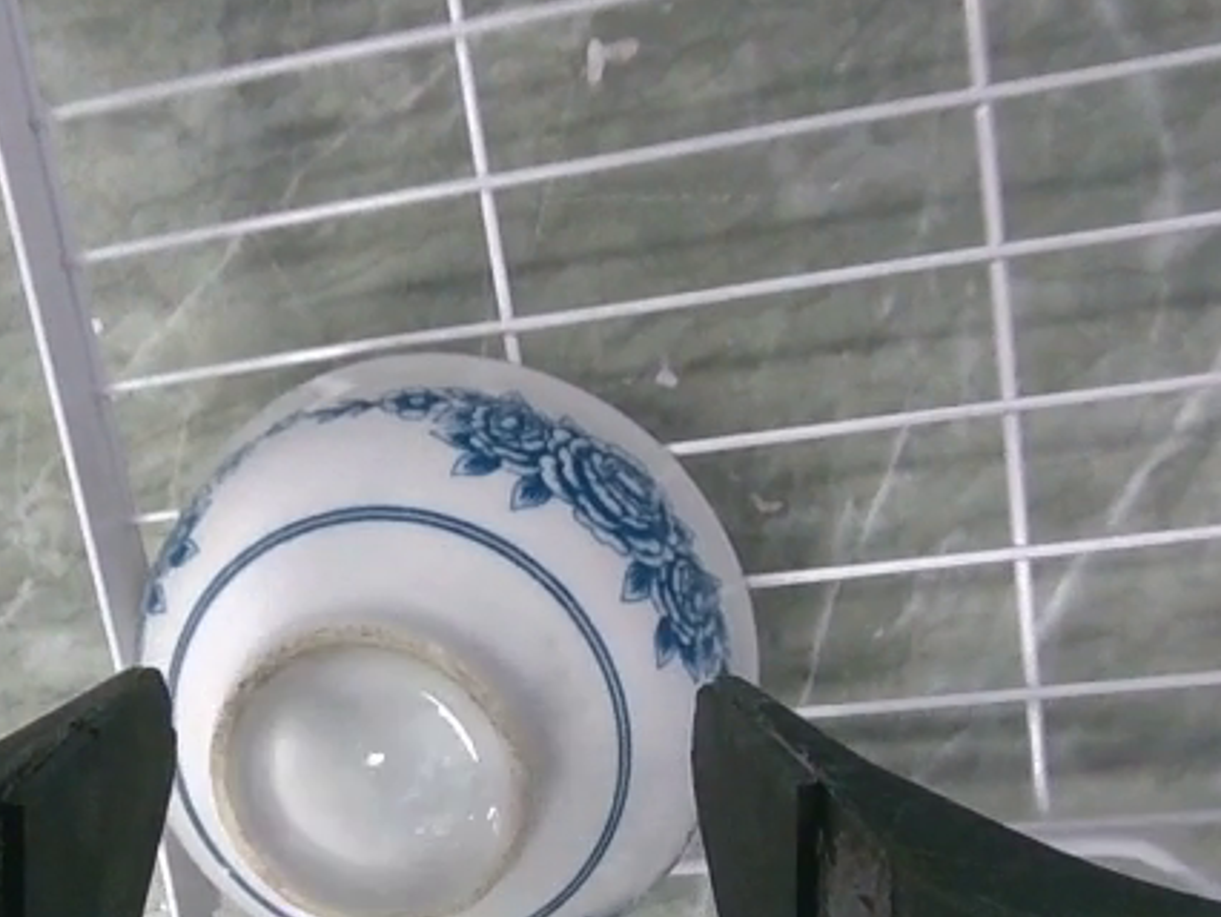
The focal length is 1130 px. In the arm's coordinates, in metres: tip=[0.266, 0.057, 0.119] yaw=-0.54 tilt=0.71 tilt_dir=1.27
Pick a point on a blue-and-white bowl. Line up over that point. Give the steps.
Blue-and-white bowl: pixel (448, 597)
Where the gripper would land: (464, 668)
Gap right in the picture: about -0.003 m
Gap up in the picture: about 0.009 m
Picture right, in the arm's axes = (cos(yaw), sin(yaw)) = (cos(-0.54), sin(-0.54)) = (0.858, -0.514)
Picture up, in the arm's axes = (-sin(yaw), cos(yaw)) = (0.514, 0.858)
Move = gap right * picture right + gap up * picture up = -0.003 * (0.858, -0.514) + 0.009 * (0.514, 0.858) = (0.002, 0.009) m
Goal = tip + move = (0.266, 0.057) + (0.002, 0.009) = (0.268, 0.066) m
Length of the move = sqrt(0.002^2 + 0.009^2) = 0.009 m
Lined up already (within 0.02 m)? 0.009 < 0.02, so yes
